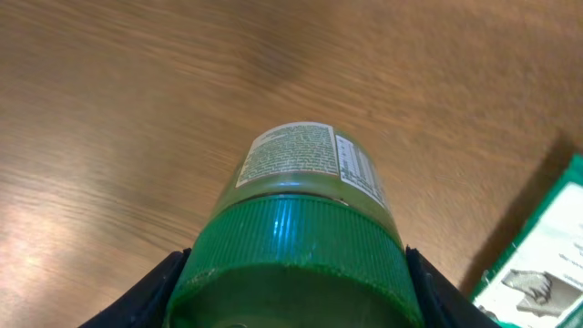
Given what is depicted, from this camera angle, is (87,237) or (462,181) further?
(87,237)

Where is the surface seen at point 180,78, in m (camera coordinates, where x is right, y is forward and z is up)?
(-0.092, 0.249, 0.071)

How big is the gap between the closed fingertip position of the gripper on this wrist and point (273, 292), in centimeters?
2.9

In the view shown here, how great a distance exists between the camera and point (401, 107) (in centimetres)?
22.9

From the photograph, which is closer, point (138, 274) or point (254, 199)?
point (254, 199)

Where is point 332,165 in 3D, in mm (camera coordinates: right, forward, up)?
(14, 93, -1)

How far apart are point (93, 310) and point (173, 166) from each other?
0.18m

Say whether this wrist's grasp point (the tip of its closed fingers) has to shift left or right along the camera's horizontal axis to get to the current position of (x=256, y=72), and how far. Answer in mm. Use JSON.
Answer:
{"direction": "left", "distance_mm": 26}

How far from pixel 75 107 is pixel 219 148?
0.462 feet

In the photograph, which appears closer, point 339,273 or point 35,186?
point 339,273

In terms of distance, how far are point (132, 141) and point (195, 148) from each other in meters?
0.06

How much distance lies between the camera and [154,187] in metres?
0.27

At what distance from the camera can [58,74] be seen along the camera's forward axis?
264 millimetres

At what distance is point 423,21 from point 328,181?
0.19 m

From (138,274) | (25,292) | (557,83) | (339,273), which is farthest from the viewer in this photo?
(25,292)

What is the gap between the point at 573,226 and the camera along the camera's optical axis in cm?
20.6

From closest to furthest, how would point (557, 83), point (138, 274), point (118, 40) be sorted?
1. point (557, 83)
2. point (118, 40)
3. point (138, 274)

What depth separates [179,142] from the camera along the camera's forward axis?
0.26m

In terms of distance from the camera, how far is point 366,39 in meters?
0.23

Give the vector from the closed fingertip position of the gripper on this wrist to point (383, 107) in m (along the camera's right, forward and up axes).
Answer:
(0.074, 0.136, 0.078)

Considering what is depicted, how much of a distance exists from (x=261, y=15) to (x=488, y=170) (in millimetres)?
214

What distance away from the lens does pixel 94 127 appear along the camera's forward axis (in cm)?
26.7

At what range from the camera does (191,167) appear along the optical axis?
0.851 ft

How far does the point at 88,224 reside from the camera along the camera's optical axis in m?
0.28

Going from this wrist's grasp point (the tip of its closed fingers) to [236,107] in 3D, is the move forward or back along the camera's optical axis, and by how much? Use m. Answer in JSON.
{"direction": "forward", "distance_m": 0.152}

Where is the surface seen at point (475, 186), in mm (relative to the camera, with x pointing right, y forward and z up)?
(146, 230, -18)

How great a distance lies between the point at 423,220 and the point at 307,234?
0.20 meters
